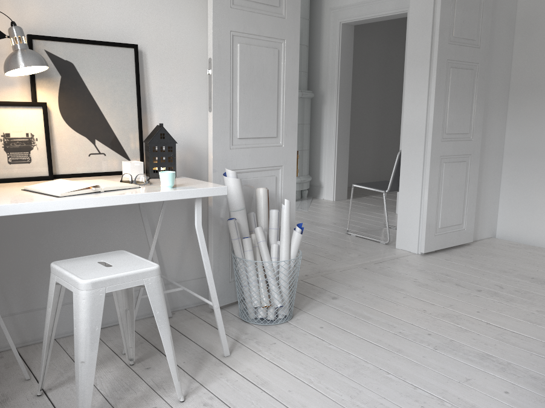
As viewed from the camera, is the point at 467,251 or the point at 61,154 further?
the point at 467,251

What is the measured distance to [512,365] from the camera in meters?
2.36

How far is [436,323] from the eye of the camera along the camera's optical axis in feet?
9.28

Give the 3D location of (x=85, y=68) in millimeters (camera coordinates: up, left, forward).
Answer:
(612, 843, 2412)

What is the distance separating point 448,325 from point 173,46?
2019 mm

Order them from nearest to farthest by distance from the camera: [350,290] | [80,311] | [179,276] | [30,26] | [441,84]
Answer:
[80,311] → [30,26] → [179,276] → [350,290] → [441,84]

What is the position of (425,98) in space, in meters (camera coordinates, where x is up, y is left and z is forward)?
(0.79, -1.15, 4.04)

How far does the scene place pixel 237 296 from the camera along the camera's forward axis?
2867 millimetres

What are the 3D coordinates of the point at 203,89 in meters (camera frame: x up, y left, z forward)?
(0.61, 0.37, 2.85)

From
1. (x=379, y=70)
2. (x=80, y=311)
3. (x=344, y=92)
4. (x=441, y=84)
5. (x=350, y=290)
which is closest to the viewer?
(x=80, y=311)

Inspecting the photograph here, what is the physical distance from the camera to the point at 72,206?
185 cm

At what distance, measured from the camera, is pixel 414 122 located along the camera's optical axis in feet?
13.6

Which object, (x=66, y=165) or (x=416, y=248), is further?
(x=416, y=248)

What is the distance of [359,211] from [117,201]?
14.3ft

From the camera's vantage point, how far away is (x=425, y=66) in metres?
4.01

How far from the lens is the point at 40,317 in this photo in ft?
8.21

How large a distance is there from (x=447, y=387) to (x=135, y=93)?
190cm

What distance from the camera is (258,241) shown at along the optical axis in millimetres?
2836

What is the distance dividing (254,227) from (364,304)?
2.59 ft

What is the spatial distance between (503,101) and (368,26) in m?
3.58

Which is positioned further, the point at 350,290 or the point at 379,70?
the point at 379,70

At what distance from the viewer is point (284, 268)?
2.69 meters

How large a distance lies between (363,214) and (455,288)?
248cm
